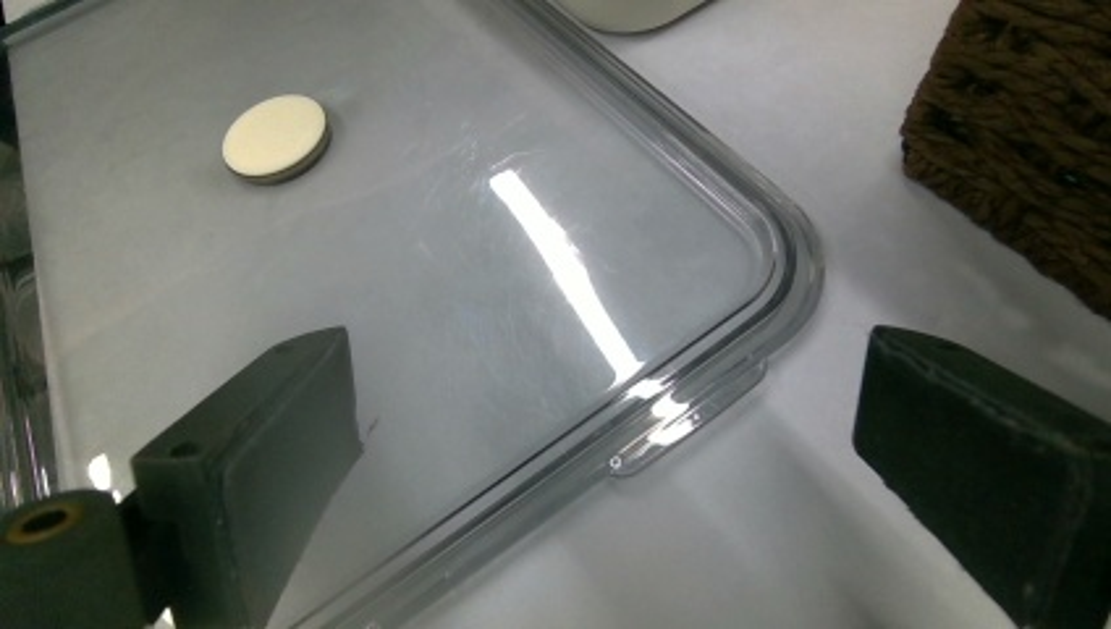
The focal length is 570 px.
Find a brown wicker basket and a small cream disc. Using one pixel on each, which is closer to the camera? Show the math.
Brown wicker basket: pixel (1007, 114), depth ~ 11.8 cm
Small cream disc: pixel (276, 140), depth ~ 18.2 cm
Comparison: 11.8 < 18.2
Answer: brown wicker basket
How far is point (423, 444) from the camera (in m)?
0.131
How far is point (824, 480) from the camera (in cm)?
11.5
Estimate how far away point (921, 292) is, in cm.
13.2
